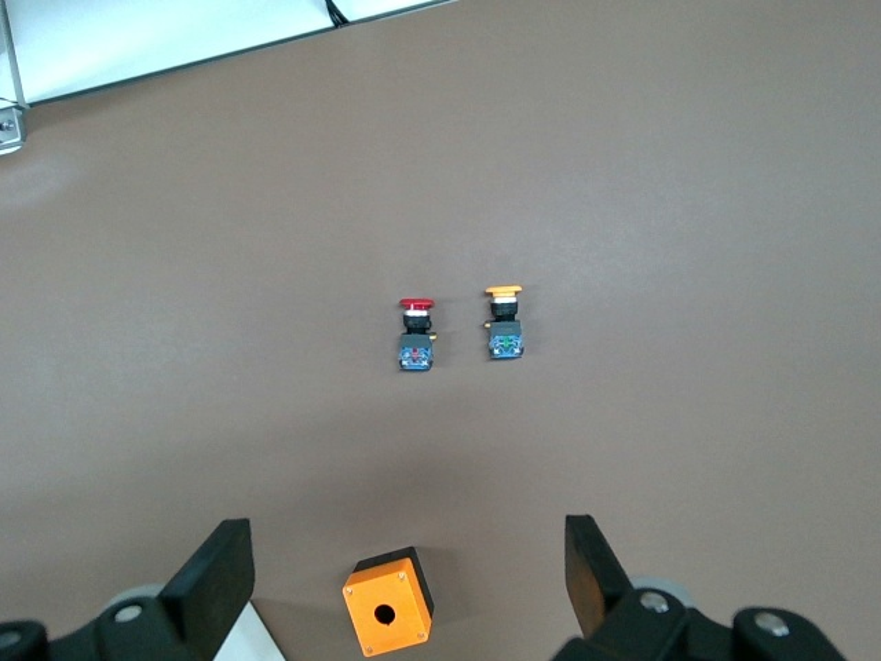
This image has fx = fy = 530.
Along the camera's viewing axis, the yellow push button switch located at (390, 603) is 55 centimetres out.
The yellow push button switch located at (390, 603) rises 6 centimetres from the table.
